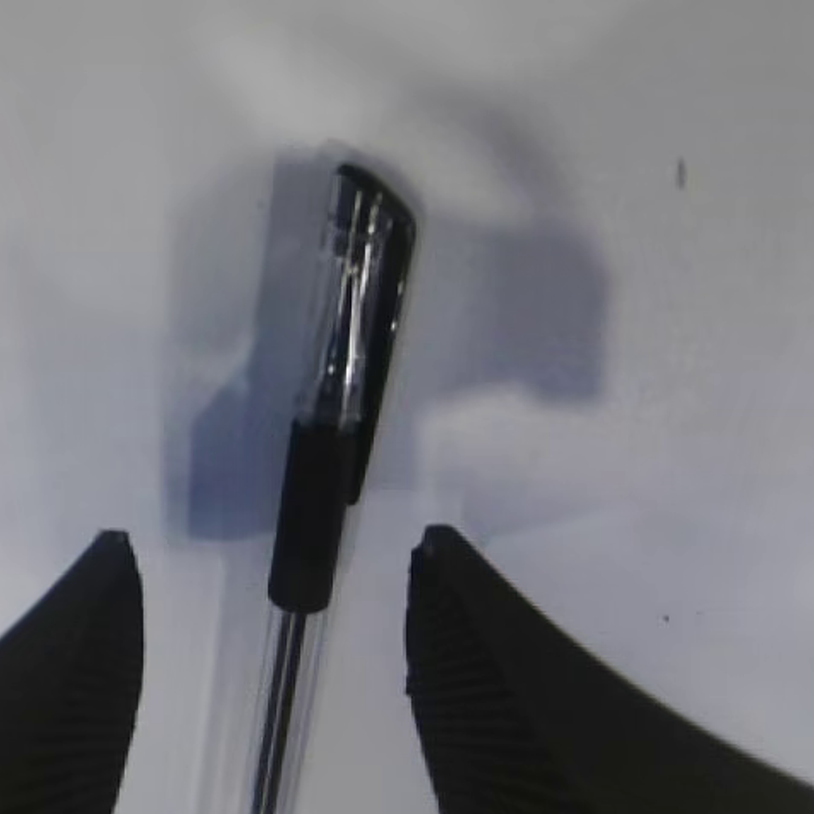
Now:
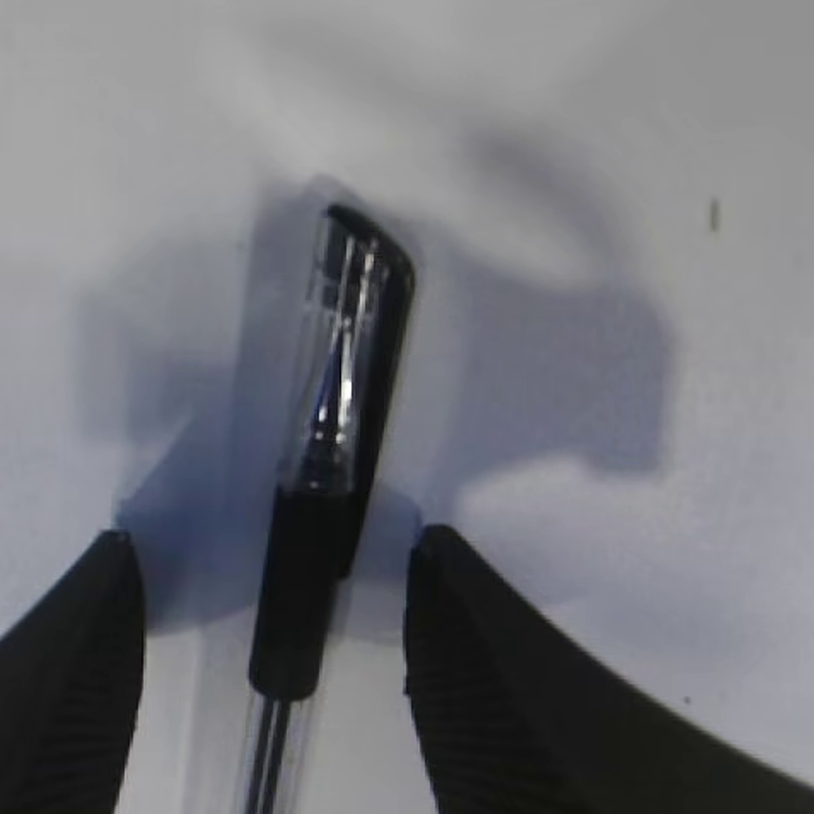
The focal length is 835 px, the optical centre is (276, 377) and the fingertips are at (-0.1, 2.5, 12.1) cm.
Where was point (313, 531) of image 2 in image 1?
[326, 456]
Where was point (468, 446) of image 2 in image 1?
[465, 380]
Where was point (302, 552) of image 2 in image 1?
[317, 474]
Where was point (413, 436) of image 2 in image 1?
[416, 372]
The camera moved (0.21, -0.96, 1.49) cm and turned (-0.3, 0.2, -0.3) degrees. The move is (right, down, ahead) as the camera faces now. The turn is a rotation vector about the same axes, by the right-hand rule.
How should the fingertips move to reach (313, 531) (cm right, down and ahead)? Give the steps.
Same point in image 1: (326, 456)
Lens distortion: small
Without the rotation = (326, 456) rotated by (0.3, -0.2, 0.3) degrees = (323, 452)
Shift in y = 452 − 531 = -79 px
Pixels from centre = 452 − 377 = 75 px
Depth = (focal length × move down − pixels from centre × move ahead) / shift = (835 × (-0.96) − 75 × 1.49) / (-79) = (-801.6 − 111.75) / (-79) = -913.35 / (-79) = 11.6 cm
Right of the camera = (x − centre x) × depth / focal length = (313 − 276) × 11.6 / 835 = 0.5 cm
Down from the camera = (y − centre y) × depth / focal length = (531 − 377) × 11.6 / 835 = 2.1 cm
From the fingertips = (right, down, depth) − fingertips = (0.5, 2.1, 11.6) − (-0.1, 2.5, 12.1) = (0.6, -0.4, -0.5) cm
Between the fingers? yes
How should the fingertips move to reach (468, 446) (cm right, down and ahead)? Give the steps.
Same point in image 1: (465, 380)
Lens distortion: small
Without the rotation = (465, 380) rotated by (0.3, -0.2, 0.3) degrees = (462, 377)
Shift in y = 377 − 446 = -69 px
Pixels from centre = 377 − 377 = 0 px
Depth = (focal length × move down − pixels from centre × move ahead) / shift = (835 × (-0.96) − 0 × 1.49) / (-69) = (-801.6 − 0) / (-69) = -801.6 / (-69) = 11.6 cm
Right of the camera = (x − centre x) × depth / focal length = (468 − 276) × 11.6 / 835 = 2.7 cm
Down from the camera = (y − centre y) × depth / focal length = (446 − 377) × 11.6 / 835 = 1.0 cm
From the fingertips = (right, down, depth) − fingertips = (2.7, 1.0, 11.6) − (-0.1, 2.5, 12.1) = (2.8, -1.5, -0.5) cm
Between the fingers? maybe
